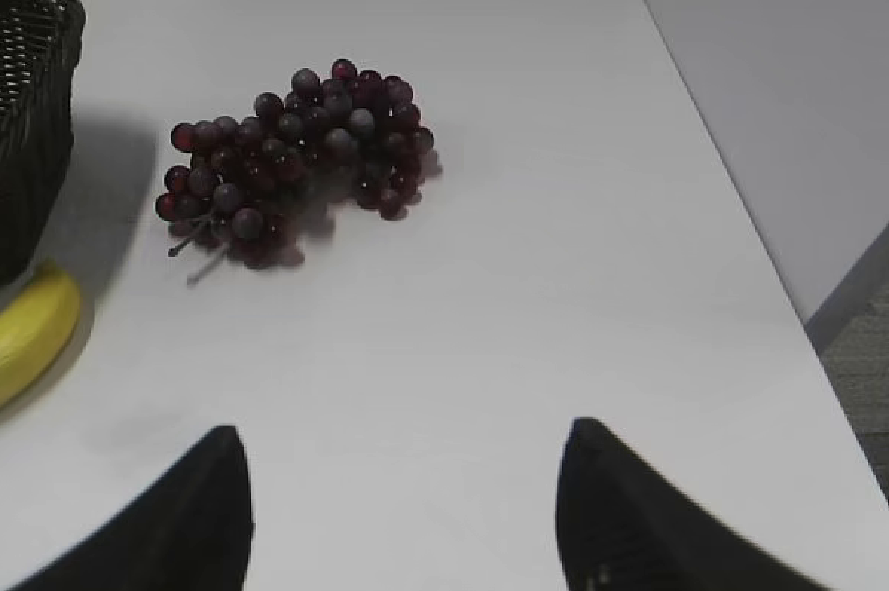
Give the distance from the end effector fingertips to the dark woven wicker basket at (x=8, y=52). In millimeters, please. Answer: 439 mm
